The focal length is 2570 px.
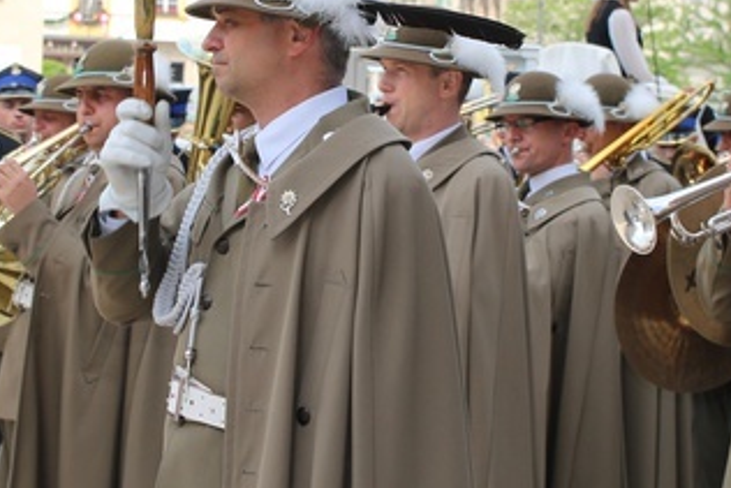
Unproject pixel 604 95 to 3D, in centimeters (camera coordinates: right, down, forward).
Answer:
(106, -65, 1134)

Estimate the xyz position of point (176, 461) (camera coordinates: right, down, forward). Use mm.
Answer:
(-445, 512, 6075)

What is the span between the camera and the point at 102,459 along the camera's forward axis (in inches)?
312

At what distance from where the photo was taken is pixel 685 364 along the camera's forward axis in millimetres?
8381

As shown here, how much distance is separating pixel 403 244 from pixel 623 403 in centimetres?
448

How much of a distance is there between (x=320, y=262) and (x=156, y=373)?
82.2 inches

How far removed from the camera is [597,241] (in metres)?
9.39

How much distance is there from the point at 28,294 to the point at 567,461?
205 centimetres

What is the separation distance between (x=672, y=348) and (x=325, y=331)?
299 centimetres

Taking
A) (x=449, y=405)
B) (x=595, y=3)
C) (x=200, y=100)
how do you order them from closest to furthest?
(x=449, y=405)
(x=200, y=100)
(x=595, y=3)

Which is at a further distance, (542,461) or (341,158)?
(542,461)

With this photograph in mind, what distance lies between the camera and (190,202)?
6250 millimetres

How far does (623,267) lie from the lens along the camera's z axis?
850 cm

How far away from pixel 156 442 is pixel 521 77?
2.51 meters

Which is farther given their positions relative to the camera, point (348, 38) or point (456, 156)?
point (456, 156)

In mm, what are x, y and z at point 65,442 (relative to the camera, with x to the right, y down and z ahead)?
(-928, 616, 7969)

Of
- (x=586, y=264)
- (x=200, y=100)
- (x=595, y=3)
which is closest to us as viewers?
(x=200, y=100)

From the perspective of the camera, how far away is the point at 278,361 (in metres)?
5.58

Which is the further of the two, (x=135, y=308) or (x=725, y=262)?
(x=725, y=262)

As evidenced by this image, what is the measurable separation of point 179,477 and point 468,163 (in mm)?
2064

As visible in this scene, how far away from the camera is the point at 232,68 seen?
19.2 ft

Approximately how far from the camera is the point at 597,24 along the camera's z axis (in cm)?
1359

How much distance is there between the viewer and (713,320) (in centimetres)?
791
